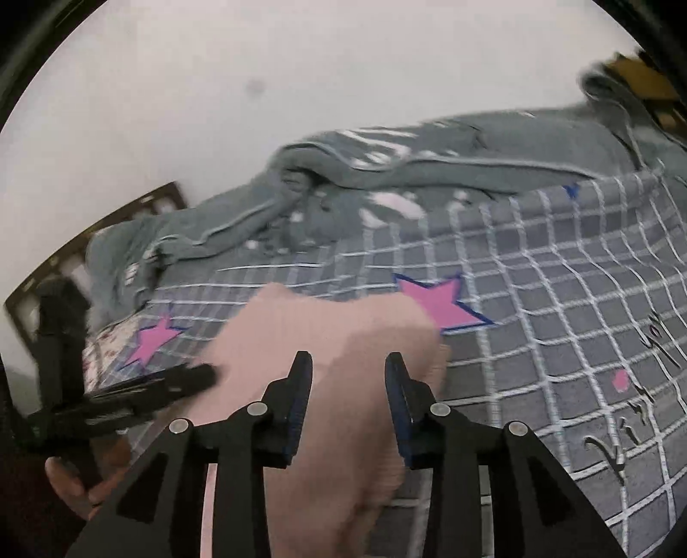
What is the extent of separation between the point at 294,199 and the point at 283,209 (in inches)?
1.11

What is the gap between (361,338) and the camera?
0.19 m

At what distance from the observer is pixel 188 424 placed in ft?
0.21

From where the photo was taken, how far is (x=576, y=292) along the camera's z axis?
18.9 centimetres

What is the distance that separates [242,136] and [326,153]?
0.62 m

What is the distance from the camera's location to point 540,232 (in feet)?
0.85

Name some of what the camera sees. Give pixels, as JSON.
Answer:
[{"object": "dark headboard", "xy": [86, 240]}]

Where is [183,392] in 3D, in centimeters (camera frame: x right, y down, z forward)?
(-11.2, 6.8, 14.7)

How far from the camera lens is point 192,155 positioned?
877 mm

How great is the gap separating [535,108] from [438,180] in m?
0.48

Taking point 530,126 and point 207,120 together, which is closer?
point 530,126

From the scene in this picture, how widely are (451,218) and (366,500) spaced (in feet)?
1.04

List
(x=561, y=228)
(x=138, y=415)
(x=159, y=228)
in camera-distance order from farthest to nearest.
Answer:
1. (x=159, y=228)
2. (x=561, y=228)
3. (x=138, y=415)

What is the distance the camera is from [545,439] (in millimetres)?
107

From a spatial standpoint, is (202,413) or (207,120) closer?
(202,413)

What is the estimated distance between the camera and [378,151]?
0.45 metres

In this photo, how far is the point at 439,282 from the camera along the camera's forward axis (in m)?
0.29

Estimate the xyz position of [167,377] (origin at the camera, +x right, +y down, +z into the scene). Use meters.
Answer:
(-0.124, 0.058, 0.144)
